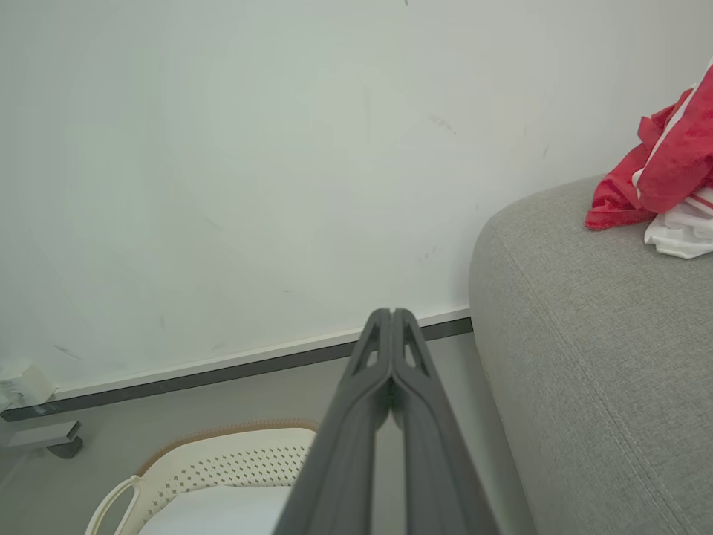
Q: Please tell me the depth of the seat at x=663, y=357 as seen from the camera.
1. 5.2in
2. 12.9in
3. 8.2in
4. 20.3in
A: 3.
Q: How far off is pixel x=676, y=253 from whoever took this picture?
1. 47.4in
2. 21.9in
3. 10.1in
4. 102.6in
A: 3.
Q: Pixel x=63, y=140: more than 60in from the lens or not?
1. No
2. Yes
A: 1.
Q: Hey, which is nearer the camera, pixel x=532, y=388 or pixel x=110, y=49?
1. pixel x=110, y=49
2. pixel x=532, y=388
A: 2.
Q: Estimate depth: pixel x=287, y=146.
1. 23.7in
2. 10.9in
A: 1.
